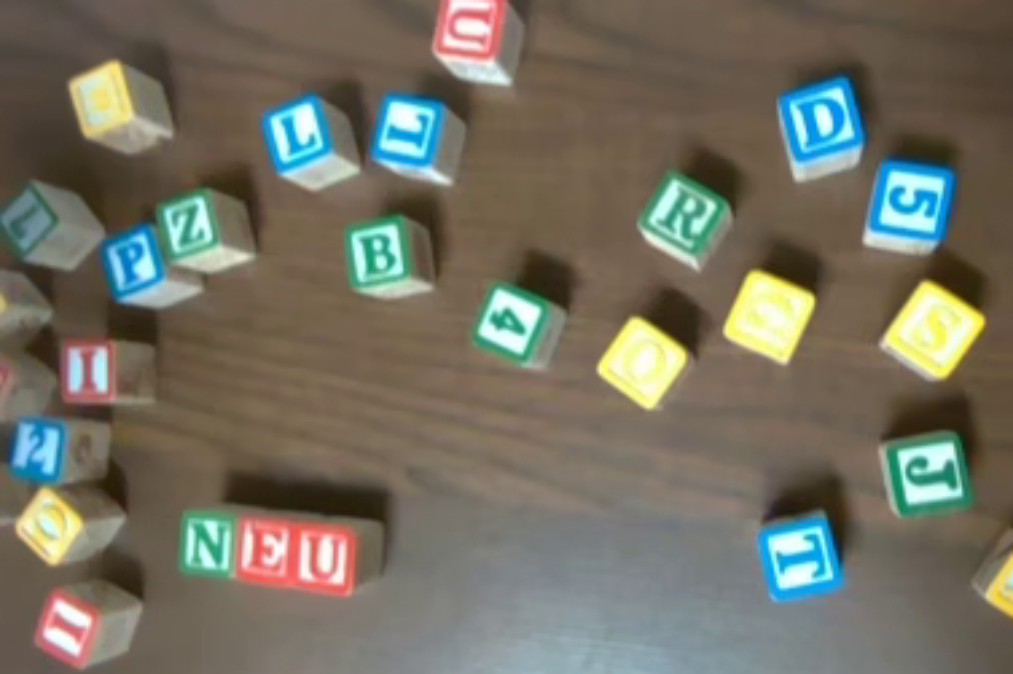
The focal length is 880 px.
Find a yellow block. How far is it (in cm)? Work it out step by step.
Position in the image: (772, 302)
Opposite edges: (753, 351), (784, 282)
Size in pixels = √((784 − 753)² + (351 − 282)²) = 76 px
Real size ≈ 3.1 cm
Distance from the camera = focal length × real size ÷ size in pixels = 880 × 3.1 ÷ 76 = 35.9 cm
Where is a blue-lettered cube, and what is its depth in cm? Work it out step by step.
Position in the image: (307, 127)
Opposite edges: (298, 101), (326, 185)
Size in pixels = √((326 − 298)² + (185 − 101)²) = 89 px
Real size ≈ 4.0 cm
Distance from the camera = focal length × real size ÷ size in pixels = 880 × 4.0 ÷ 89 = 39.6 cm
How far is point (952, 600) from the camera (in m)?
0.379
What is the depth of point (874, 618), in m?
0.385
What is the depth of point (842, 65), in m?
0.389
